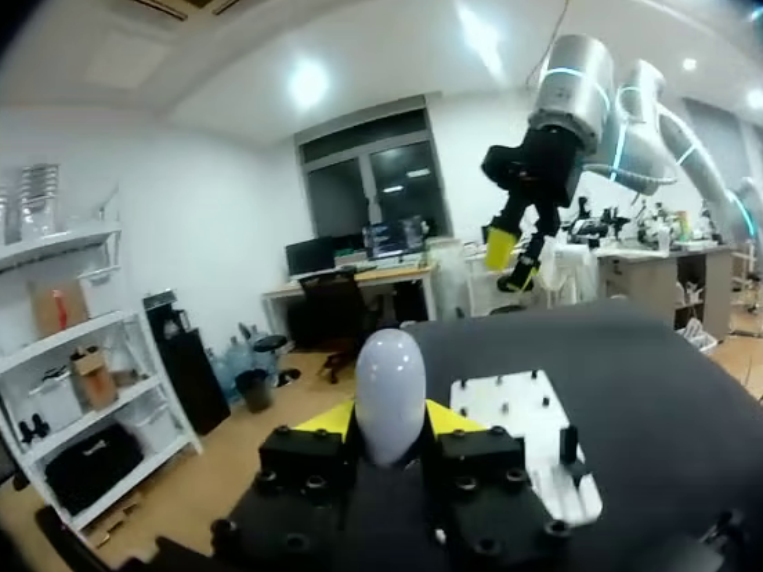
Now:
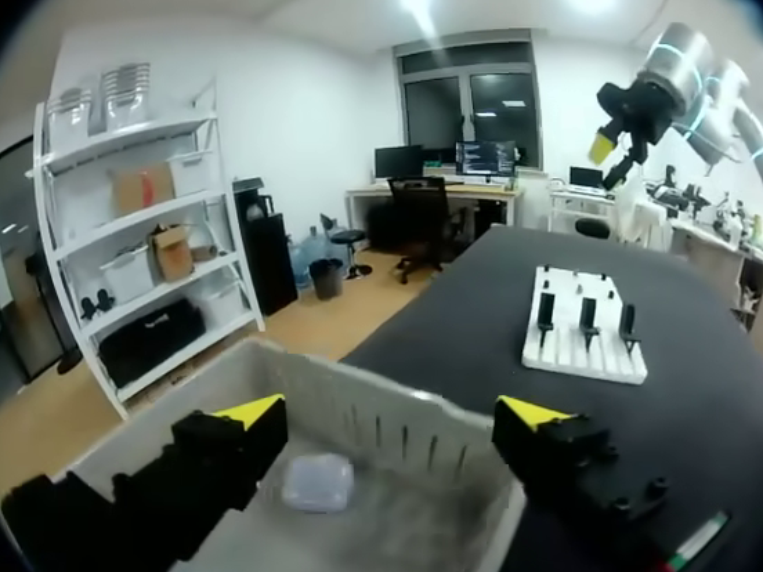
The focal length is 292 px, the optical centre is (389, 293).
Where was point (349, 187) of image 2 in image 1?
[264, 289]
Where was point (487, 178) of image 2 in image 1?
[399, 258]
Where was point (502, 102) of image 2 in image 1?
[405, 175]
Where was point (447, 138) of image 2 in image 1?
[355, 222]
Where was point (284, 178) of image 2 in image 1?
[197, 288]
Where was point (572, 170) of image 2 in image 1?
[484, 229]
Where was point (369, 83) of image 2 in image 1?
[274, 176]
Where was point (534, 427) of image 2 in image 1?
on the gripper
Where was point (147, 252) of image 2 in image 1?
[70, 378]
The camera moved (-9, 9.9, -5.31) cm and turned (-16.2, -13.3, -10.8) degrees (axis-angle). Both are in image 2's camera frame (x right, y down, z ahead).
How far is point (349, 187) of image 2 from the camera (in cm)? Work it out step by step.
Match in image 1: (264, 289)
Lens distortion: too large to triangulate
Depth by eye: about 291.0 cm
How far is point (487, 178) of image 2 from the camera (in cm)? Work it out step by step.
Match in image 1: (399, 258)
Lens distortion: too large to triangulate
Depth by eye: about 245.5 cm
